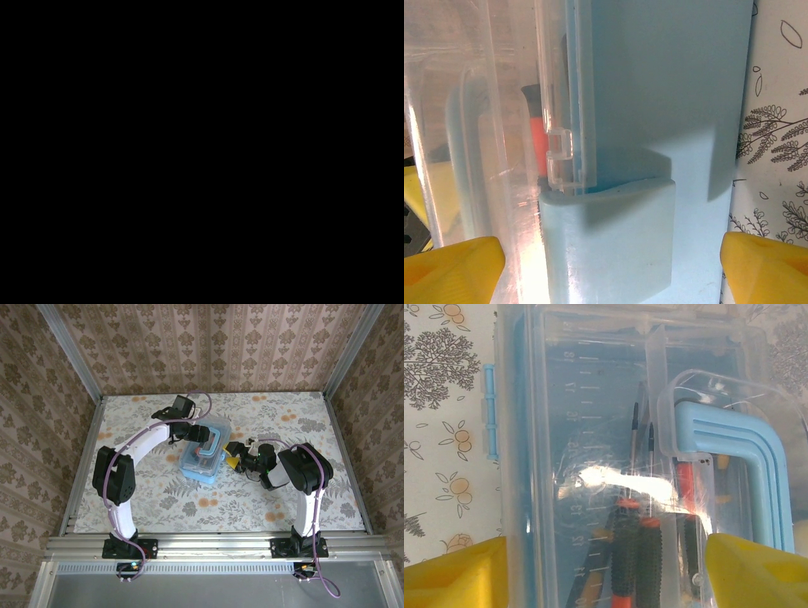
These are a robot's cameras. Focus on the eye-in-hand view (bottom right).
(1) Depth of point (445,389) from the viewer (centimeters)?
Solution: 18.8
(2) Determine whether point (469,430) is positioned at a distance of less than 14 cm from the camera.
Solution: no
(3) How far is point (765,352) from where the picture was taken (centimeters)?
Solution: 26.3
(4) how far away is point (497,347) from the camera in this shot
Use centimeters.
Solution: 19.6
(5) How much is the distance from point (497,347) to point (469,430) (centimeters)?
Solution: 6.8
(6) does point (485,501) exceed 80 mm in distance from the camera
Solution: yes
